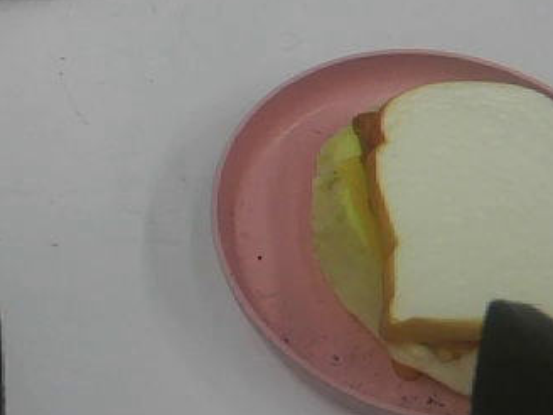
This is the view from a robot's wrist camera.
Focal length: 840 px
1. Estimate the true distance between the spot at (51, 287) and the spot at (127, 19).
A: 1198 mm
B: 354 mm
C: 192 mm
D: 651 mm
C
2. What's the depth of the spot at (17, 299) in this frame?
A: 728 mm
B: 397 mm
B
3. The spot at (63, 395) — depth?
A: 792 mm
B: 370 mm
B
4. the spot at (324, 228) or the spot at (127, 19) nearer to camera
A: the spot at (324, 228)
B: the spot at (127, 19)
A
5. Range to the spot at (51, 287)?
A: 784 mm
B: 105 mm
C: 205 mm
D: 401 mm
D
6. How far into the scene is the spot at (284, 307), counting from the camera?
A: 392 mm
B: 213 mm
A
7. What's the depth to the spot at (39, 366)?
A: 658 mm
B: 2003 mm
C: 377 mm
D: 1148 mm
C
